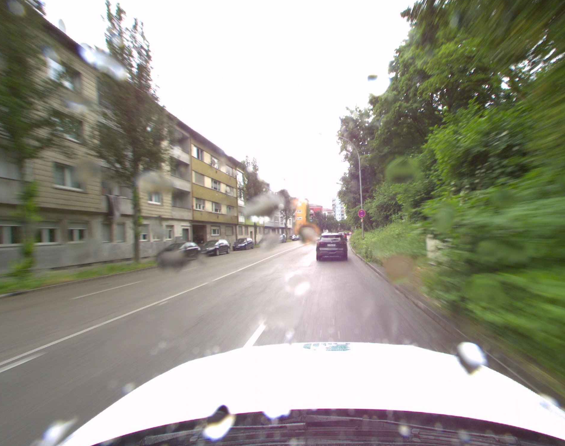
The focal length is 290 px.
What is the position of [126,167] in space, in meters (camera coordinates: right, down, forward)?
(-8.68, -3.10, 18.14)

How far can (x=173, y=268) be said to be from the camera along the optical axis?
16.7 meters

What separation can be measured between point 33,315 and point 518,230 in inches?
364

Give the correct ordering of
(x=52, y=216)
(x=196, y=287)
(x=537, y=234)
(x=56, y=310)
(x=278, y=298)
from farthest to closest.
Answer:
(x=52, y=216) → (x=196, y=287) → (x=56, y=310) → (x=278, y=298) → (x=537, y=234)

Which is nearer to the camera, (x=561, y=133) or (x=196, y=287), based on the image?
(x=561, y=133)

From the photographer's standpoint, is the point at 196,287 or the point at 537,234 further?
the point at 196,287

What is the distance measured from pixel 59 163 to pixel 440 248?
797 inches

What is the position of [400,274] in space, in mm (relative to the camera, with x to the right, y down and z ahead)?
(3948, 1683, 9062)

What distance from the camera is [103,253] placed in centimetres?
2113

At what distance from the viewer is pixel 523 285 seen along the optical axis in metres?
2.44

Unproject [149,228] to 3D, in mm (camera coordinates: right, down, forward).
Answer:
(-10813, 484, 26114)

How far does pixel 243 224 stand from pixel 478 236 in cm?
4695

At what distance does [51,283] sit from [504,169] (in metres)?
17.1

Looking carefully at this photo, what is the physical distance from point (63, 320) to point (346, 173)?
33164mm

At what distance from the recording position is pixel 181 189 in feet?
105

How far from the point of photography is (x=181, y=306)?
6.90m

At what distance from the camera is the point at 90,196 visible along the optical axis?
65.4 feet

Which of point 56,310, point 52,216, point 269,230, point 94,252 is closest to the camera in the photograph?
point 56,310

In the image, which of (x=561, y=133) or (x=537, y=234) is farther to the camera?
(x=561, y=133)

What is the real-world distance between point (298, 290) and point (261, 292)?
104 centimetres

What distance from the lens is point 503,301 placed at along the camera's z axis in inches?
125

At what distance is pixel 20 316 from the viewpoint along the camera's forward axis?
7.19 meters

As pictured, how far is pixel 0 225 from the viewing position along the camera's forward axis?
50.8 ft
